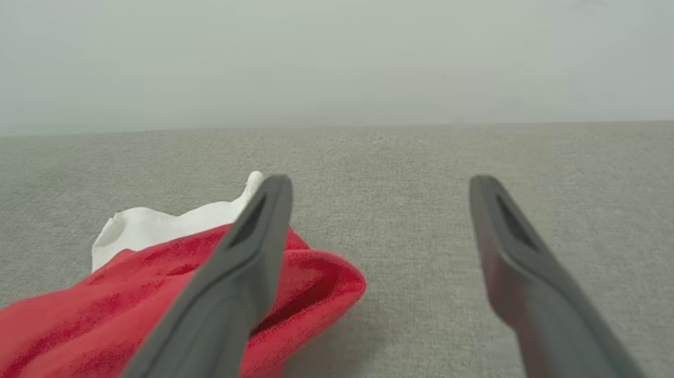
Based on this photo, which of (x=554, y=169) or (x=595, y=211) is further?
(x=554, y=169)

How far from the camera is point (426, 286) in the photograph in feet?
0.838

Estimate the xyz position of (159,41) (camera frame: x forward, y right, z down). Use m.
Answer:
(0.626, -0.246, -0.206)

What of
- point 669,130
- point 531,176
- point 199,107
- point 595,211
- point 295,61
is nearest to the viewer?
point 595,211

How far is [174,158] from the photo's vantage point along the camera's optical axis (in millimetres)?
421

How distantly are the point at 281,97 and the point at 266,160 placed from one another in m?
0.268

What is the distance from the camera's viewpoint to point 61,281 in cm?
30.0

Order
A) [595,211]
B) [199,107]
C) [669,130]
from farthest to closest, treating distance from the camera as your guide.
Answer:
1. [199,107]
2. [669,130]
3. [595,211]

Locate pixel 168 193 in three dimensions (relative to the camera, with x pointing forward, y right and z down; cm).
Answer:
(36.8, -13.4, 0.3)

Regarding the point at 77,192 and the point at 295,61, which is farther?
the point at 295,61

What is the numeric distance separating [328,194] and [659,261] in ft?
0.718

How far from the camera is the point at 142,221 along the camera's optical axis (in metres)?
0.322

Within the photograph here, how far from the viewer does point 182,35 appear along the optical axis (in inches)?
24.14

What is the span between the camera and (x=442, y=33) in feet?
1.767

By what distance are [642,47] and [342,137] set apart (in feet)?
1.282

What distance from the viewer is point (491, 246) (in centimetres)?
8.5

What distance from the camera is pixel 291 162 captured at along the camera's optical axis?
386 millimetres

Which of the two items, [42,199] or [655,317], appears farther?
[42,199]

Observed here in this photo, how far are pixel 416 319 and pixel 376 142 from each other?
0.202 meters

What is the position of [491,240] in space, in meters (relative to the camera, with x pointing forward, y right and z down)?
(0.085, 0.030, 0.010)

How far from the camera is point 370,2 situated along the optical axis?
21.00 inches

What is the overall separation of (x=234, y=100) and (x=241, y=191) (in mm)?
339

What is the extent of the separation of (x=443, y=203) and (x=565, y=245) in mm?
84
